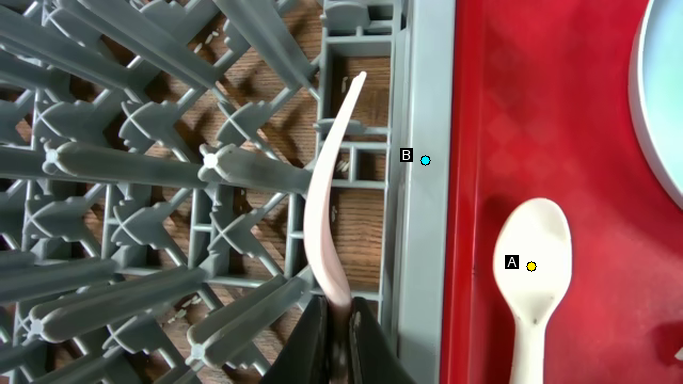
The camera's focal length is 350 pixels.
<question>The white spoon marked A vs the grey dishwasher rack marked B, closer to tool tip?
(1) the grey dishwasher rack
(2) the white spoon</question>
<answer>1</answer>
